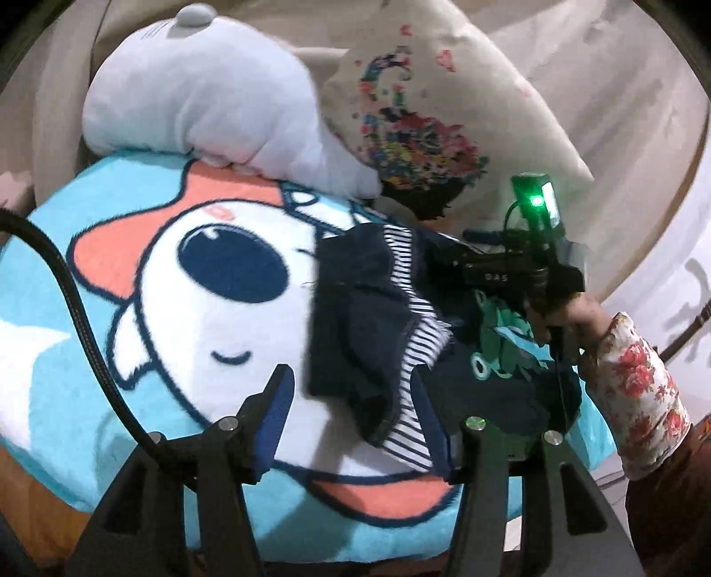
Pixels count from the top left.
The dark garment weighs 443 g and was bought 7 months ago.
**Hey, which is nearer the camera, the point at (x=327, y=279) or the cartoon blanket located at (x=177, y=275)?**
The cartoon blanket located at (x=177, y=275).

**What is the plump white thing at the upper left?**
It looks like a soft white plush toy or cushion.

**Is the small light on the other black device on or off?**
The light is on, glowing green.

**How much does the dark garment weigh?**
The dark garment weighs 443 g.

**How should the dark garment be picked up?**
Pinch a loose edge and lift gently.

